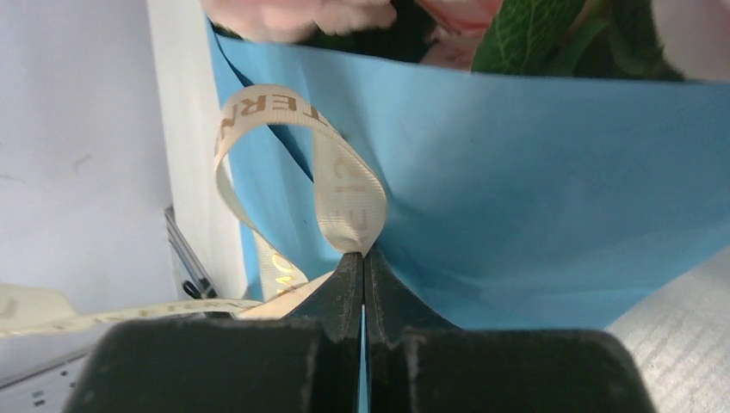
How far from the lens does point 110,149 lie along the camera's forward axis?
61.4 centimetres

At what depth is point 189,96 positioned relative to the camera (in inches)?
17.97

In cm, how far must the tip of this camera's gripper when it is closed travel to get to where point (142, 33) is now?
61.0

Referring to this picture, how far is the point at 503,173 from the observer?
0.096 metres

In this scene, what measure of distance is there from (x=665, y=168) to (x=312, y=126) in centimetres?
9.0

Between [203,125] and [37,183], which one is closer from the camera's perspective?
[203,125]

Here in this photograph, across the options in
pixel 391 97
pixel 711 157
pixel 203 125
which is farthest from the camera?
pixel 203 125

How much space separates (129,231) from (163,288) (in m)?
0.170

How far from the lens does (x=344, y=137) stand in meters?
0.121

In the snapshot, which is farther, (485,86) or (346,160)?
(346,160)

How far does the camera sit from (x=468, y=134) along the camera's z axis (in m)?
0.095

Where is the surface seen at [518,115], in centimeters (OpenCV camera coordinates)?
(3.5, -2.1, 8.6)

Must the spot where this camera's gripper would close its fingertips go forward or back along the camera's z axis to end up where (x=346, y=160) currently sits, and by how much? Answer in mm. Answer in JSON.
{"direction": "back", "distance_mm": 30}

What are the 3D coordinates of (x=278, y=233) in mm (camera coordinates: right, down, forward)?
(-46, 14, 189)

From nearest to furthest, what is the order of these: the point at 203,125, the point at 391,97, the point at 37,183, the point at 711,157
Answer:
the point at 711,157 → the point at 391,97 → the point at 203,125 → the point at 37,183

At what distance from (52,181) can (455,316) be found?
2.296 ft

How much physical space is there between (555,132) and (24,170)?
2.400ft

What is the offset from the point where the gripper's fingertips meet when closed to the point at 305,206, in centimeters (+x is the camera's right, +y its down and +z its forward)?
(-2.5, -1.7, 0.7)

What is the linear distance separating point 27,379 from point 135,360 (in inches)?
37.06

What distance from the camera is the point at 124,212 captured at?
67.8cm

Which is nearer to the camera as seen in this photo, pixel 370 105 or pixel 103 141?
pixel 370 105

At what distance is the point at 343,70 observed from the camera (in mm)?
106

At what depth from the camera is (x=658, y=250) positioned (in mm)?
92

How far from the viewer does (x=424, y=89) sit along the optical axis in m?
0.094

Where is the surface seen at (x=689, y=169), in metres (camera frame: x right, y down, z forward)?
(0.067, -0.008, 0.077)

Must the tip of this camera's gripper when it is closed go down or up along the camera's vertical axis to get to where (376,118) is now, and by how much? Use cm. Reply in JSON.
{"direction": "up", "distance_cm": 4.2}

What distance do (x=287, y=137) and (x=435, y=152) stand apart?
0.063 metres
